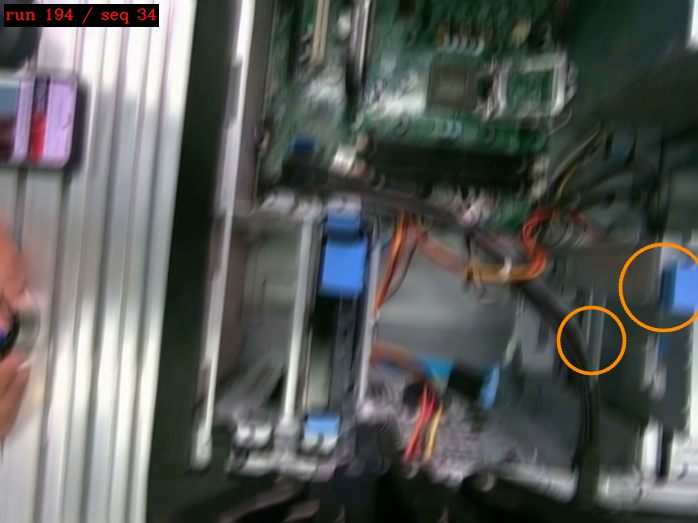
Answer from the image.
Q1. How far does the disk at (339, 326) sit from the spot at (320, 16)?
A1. approx. 268 millimeters

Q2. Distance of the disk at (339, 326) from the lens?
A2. approx. 230 millimeters

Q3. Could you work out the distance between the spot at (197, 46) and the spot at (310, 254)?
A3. approx. 116 millimeters

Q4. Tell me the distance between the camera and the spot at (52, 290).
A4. approx. 380 millimeters

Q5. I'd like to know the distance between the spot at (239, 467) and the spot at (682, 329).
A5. approx. 222 millimeters

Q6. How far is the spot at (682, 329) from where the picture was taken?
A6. approx. 198 millimeters

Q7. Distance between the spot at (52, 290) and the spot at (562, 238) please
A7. approx. 450 millimeters

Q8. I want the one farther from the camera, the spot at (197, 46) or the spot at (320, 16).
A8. the spot at (320, 16)

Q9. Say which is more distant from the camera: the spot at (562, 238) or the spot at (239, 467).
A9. the spot at (562, 238)

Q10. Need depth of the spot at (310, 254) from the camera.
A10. approx. 229 millimeters

